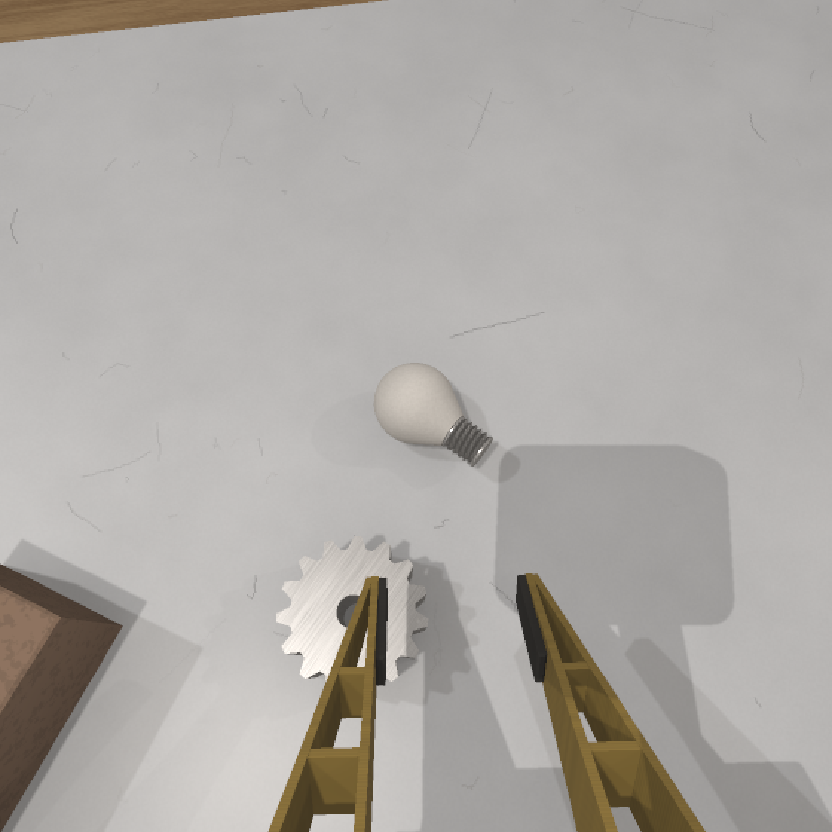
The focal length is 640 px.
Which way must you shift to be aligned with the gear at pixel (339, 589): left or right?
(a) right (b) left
b
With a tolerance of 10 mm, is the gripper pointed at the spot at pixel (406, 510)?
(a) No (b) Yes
a
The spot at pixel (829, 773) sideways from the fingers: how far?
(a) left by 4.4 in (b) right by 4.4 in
b
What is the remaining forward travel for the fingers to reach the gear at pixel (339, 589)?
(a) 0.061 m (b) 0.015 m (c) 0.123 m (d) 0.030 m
d
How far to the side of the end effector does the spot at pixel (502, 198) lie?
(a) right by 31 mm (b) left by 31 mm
a
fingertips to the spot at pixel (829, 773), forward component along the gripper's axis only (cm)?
1.1 cm
